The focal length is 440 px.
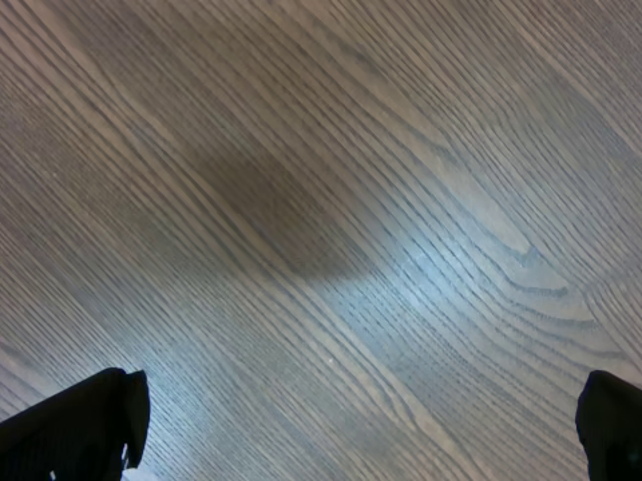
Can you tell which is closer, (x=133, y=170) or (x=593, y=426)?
(x=593, y=426)

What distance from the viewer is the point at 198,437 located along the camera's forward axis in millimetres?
287

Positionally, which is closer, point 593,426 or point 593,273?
point 593,426

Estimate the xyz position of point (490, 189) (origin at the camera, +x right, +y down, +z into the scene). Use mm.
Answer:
(108, -33, 269)

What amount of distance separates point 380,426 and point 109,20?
30.2 centimetres

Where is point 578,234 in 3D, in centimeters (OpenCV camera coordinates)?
(16.8, -0.4, 27.2)

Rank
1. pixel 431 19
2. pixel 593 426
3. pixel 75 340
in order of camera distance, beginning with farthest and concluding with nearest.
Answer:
1. pixel 75 340
2. pixel 431 19
3. pixel 593 426

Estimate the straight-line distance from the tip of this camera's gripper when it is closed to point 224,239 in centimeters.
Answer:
19.2

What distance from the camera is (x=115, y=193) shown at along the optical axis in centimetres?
27.0

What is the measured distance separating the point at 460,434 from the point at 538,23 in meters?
0.271

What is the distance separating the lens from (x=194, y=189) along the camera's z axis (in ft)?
0.885

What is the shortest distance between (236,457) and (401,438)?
4.35 inches

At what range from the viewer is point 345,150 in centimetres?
26.7

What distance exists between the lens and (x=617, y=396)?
0.246 feet

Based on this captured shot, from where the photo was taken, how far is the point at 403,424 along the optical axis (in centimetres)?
28.6

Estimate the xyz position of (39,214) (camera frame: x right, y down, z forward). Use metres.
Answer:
(-0.170, -0.016, 0.271)

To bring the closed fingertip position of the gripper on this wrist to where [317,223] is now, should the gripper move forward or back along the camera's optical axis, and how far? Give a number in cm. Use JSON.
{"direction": "forward", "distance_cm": 17.7}

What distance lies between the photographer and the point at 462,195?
0.270 m

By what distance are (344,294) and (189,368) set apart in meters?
0.110

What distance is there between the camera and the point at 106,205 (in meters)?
0.271

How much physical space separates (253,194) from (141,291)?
0.093 metres

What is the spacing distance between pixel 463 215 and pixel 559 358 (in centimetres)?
11.9

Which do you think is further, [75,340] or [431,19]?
[75,340]

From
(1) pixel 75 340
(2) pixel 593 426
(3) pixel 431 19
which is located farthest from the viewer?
(1) pixel 75 340

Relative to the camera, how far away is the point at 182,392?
0.929 feet

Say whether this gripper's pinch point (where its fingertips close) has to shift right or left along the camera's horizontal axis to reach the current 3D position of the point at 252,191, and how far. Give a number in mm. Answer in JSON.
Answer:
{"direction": "left", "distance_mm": 47}

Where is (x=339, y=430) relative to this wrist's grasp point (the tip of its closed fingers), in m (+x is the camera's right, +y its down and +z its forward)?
(0.007, 0.092, 0.191)
